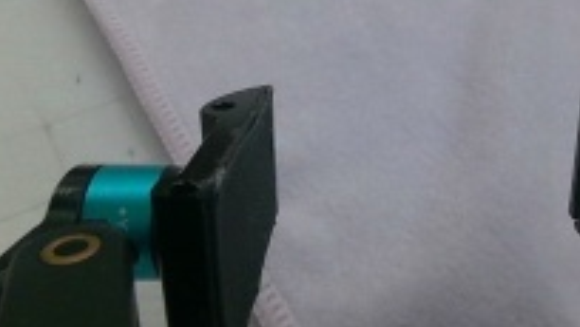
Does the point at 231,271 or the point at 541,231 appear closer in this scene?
the point at 231,271

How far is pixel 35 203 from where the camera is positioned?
156mm

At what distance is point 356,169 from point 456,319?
0.154ft

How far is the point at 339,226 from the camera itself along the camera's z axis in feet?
0.507

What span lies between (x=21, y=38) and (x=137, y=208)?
5.22 inches

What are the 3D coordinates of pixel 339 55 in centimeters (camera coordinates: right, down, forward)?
(1.6, -3.4, 19.2)

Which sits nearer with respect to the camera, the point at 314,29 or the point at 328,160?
the point at 328,160

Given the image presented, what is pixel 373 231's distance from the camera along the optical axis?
154 millimetres

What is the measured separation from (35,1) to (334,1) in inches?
3.75

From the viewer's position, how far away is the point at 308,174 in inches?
6.44

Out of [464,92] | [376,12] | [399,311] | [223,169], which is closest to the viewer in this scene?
[223,169]

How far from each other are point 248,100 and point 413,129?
0.287ft

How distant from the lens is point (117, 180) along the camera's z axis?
8.4 centimetres

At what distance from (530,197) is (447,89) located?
0.043 metres

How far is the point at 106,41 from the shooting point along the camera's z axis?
7.55 inches

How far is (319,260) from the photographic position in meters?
0.148

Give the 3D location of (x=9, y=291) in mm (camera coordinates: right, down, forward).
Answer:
(-27, 12, 66)

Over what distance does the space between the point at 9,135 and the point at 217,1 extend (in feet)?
0.250

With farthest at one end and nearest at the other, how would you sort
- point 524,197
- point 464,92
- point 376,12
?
point 376,12
point 464,92
point 524,197

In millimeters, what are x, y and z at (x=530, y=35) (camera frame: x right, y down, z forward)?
(83, -44, 202)

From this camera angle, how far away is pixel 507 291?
0.144m

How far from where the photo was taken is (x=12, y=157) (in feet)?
0.539

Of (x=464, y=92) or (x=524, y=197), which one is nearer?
(x=524, y=197)
